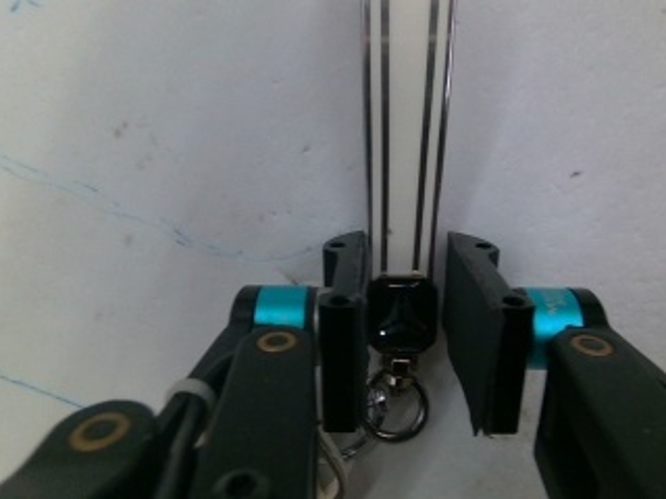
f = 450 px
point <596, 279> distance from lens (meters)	0.096
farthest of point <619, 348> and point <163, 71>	point <163, 71>
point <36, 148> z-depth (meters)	0.103
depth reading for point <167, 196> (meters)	0.102
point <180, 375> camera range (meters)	0.107
